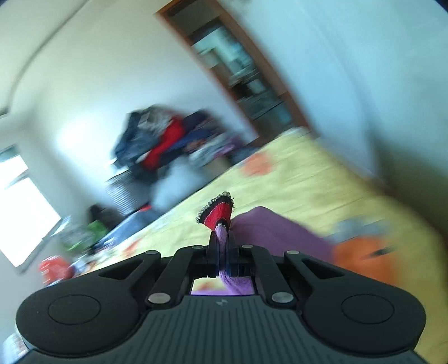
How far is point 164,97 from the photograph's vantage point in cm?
220.9

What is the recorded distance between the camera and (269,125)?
298.4cm

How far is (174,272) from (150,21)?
274.6 cm

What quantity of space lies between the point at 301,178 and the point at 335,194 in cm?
10.3

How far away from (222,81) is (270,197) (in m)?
2.141

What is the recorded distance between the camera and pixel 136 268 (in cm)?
7.6

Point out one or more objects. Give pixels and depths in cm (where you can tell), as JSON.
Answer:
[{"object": "bedspread", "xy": [294, 179], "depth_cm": 41.0}, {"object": "wooden doorway", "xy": [238, 70]}, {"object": "sweater", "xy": [280, 229]}]

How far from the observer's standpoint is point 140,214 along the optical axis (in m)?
1.130

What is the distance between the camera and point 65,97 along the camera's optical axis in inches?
83.38

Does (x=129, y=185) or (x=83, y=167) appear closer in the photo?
(x=129, y=185)

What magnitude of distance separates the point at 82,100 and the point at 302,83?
2667 mm

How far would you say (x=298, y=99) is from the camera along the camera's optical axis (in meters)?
1.225

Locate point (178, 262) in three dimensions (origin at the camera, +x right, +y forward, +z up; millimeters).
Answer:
(-18, 80, -30)

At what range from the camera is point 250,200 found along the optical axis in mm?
466

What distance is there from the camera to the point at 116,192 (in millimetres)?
1993

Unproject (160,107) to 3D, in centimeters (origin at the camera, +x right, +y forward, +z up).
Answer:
(-70.4, 217.7, 91.7)

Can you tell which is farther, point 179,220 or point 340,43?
point 179,220

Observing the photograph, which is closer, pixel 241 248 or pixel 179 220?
pixel 241 248
